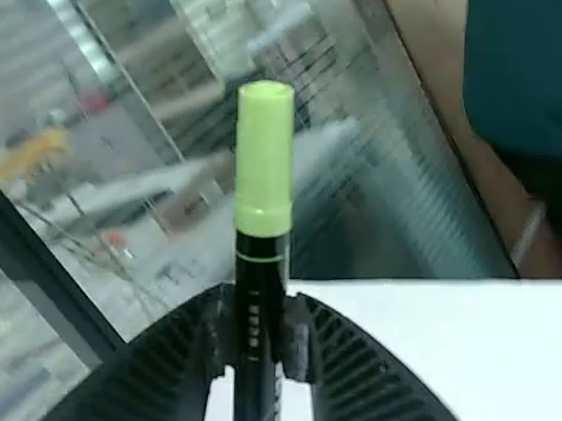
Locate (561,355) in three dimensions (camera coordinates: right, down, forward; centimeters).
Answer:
(21.0, 10.9, 43.5)

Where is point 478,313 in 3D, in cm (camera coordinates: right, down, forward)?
(17.8, 9.2, 52.2)

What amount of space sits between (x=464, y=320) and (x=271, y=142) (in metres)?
0.448

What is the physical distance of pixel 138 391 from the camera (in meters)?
0.099

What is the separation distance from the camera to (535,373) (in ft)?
1.421

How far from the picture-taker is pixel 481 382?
0.451m

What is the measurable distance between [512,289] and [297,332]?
454 millimetres

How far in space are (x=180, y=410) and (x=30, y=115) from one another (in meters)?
0.689

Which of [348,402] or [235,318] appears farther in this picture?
[235,318]

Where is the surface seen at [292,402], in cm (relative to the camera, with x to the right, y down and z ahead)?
(1.1, 18.0, 54.4)

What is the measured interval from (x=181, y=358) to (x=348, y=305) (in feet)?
1.792

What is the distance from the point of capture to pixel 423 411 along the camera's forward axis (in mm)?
93

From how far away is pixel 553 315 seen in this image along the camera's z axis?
473 mm

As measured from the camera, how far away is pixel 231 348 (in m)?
0.131

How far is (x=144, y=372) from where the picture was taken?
10.4 centimetres

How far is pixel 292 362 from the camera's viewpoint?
125 millimetres

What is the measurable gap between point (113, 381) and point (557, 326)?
0.442 meters

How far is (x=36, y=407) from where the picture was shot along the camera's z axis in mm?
711
